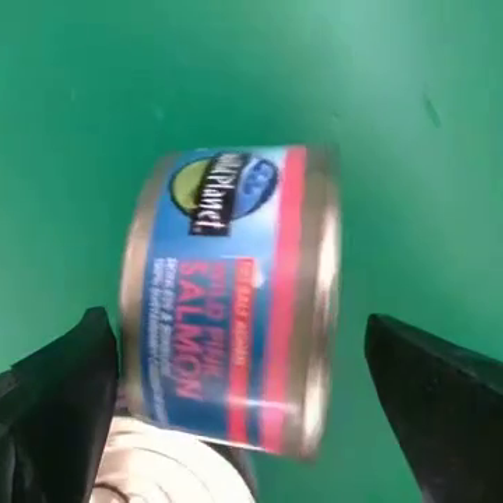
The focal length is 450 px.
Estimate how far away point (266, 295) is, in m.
0.08
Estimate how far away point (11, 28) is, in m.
0.15
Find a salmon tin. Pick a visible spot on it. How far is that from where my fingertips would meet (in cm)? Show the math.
Where the fingertips would meet: pixel (249, 331), depth ≈ 10.9 cm
Salmon tin: pixel (234, 301), depth ≈ 8.4 cm
Forward = object depth - fingertip depth = 8.4 - 10.9 = -2.5 cm
Right of the fingertips ≈ -0.5 cm
Down from the fingertips ≈ -1.0 cm
Distance = √(forward² + right² + down²) = √((-2.5)² + (-0.5)² + (-1.0)²) = 2.7 cm
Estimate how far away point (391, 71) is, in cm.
14.3
